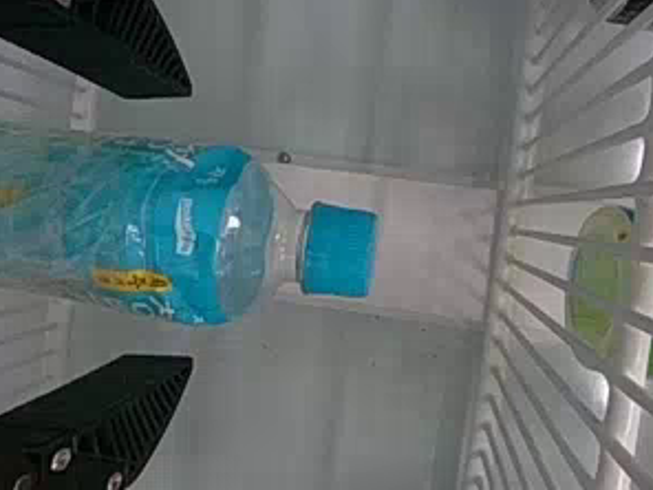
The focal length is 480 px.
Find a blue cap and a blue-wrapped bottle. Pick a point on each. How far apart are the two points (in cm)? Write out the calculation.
Blue cap: pixel (338, 257), depth ≈ 15.4 cm
Blue-wrapped bottle: pixel (142, 226), depth ≈ 14.3 cm
Gap across the image ≈ 5.9 cm
Depth gap = 15.4 − 14.3 = 1.1 cm
Straight-line distance = √(gap across the image² + depth gap²) = √(5.9² + 1.1²) = 6.0 cm
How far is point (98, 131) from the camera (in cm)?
32.4
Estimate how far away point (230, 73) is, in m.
0.321
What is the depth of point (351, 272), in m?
0.155
